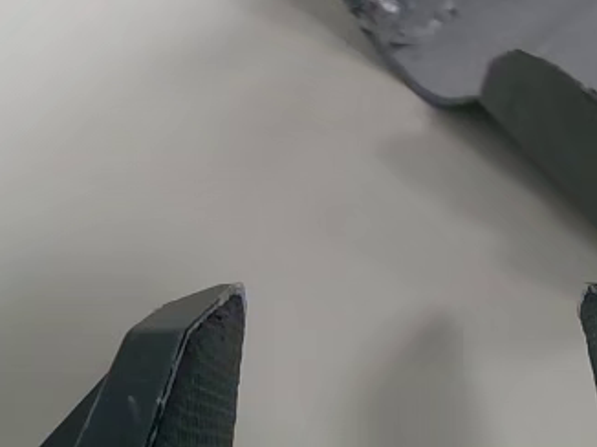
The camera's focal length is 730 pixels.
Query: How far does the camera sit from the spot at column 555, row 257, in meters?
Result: 0.141 meters
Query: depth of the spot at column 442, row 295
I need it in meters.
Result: 0.140 meters
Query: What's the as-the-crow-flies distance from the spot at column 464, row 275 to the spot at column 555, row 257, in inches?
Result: 0.7 inches
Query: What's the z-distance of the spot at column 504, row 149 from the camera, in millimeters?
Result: 156 millimeters
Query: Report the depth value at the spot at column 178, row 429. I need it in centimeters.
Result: 7.0 centimeters
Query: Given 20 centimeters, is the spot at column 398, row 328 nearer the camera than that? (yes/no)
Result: yes
